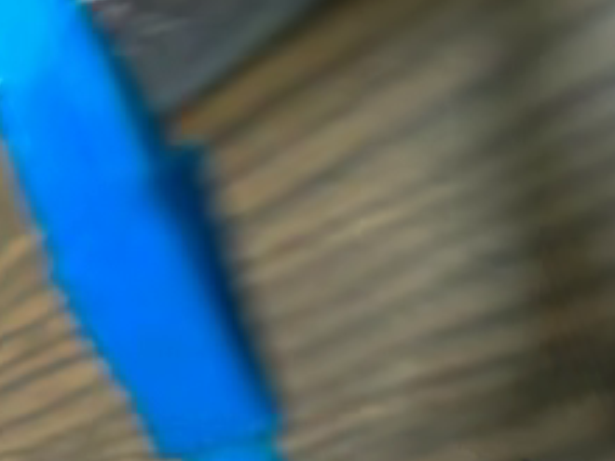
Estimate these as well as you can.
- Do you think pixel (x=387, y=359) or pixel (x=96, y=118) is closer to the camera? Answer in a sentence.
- The closer one is pixel (x=96, y=118).
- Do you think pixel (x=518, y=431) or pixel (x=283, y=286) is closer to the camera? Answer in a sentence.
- The closer one is pixel (x=518, y=431).
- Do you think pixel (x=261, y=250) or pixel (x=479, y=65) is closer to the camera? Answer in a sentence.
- The closer one is pixel (x=479, y=65).
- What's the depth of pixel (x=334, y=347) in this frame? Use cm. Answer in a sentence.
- It's about 15.5 centimetres away.
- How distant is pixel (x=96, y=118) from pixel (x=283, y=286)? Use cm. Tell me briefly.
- Roughly 9.0 centimetres in a straight line.
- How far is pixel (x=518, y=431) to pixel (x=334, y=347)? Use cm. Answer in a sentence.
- It comes to 3.5 centimetres.
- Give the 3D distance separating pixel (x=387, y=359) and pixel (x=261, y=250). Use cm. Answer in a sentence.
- It comes to 3.3 centimetres.
